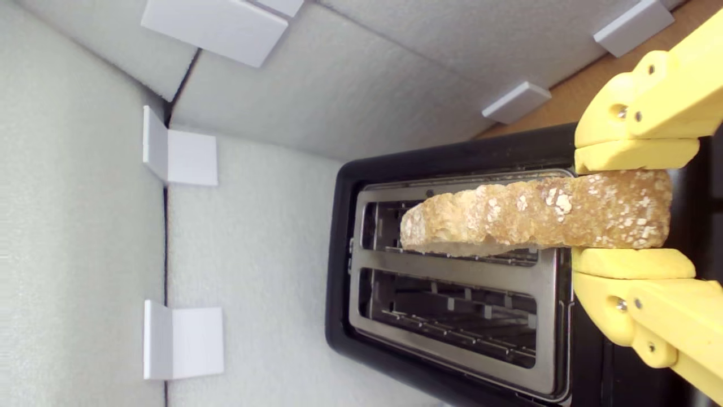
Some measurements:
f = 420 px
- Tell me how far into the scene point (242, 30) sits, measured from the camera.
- 44.9 cm.
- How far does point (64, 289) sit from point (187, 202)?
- 19.2 cm.
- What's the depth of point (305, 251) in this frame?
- 62.4 cm.
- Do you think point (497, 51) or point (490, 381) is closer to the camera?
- Point (490, 381).
